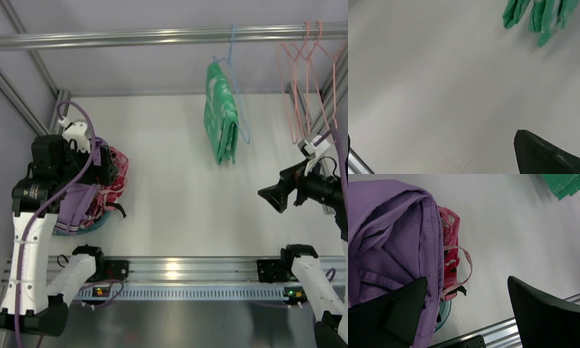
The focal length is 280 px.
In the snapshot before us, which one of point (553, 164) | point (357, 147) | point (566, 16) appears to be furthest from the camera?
point (357, 147)

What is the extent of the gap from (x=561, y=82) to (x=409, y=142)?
0.262m

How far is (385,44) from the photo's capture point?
522 millimetres

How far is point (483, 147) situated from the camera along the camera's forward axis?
1.437 feet

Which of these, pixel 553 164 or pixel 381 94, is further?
pixel 381 94

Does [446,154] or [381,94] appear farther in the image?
[381,94]

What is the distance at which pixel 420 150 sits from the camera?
0.447 meters

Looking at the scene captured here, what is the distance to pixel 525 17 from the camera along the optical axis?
506 mm

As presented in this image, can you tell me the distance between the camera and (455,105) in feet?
1.531

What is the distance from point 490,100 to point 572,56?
0.493ft

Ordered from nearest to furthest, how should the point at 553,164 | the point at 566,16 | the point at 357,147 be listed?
1. the point at 553,164
2. the point at 566,16
3. the point at 357,147

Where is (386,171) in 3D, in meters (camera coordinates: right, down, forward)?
(-0.126, 0.138, 0.442)

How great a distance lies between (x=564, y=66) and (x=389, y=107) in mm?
298

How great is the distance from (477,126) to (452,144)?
50 mm

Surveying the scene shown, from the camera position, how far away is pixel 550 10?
1.285ft

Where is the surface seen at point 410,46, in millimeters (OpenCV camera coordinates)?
(-99, -75, 514)

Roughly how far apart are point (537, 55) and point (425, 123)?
217 millimetres

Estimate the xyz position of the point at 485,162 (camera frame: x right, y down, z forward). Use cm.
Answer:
(3.2, 11.7, 43.0)

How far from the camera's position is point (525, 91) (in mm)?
461

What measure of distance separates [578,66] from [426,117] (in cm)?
25.8

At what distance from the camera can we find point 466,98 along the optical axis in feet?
1.536

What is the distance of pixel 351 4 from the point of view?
56.3 cm

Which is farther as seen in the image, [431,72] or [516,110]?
[431,72]
